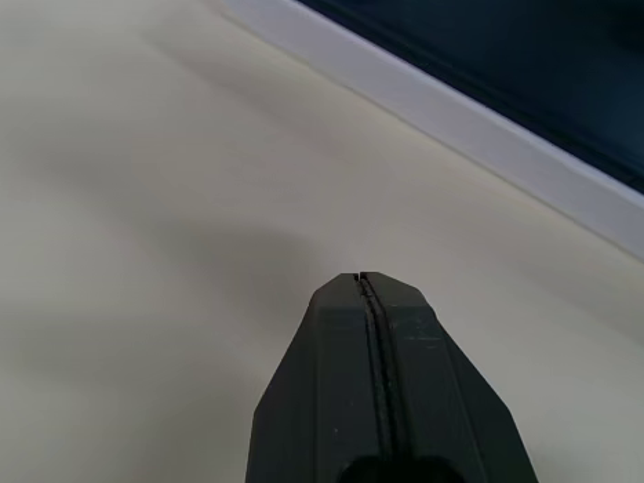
In camera coordinates, the point at (513, 170) has a depth of 139 millimetres.
In camera coordinates, the point at (621, 182) has a depth of 126 millimetres.
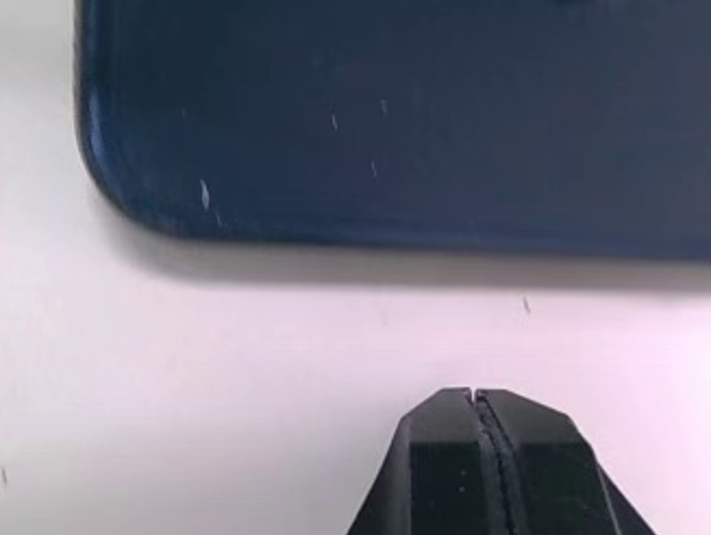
In camera coordinates, the point at (198, 331) has a depth of 110 millimetres.
In camera coordinates, the point at (525, 275) has a depth of 119 millimetres.
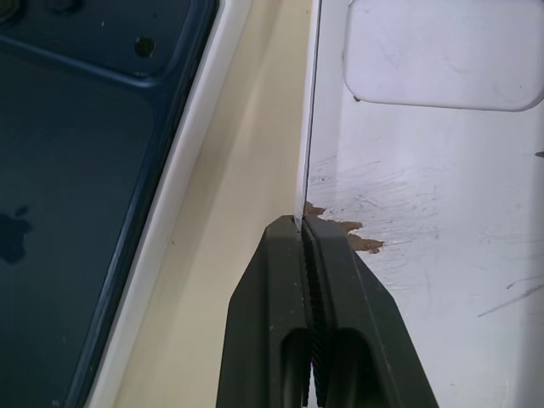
In camera coordinates, the point at (351, 190) has a depth of 114 millimetres.
In camera coordinates, the point at (337, 184) has a depth of 114 millimetres.
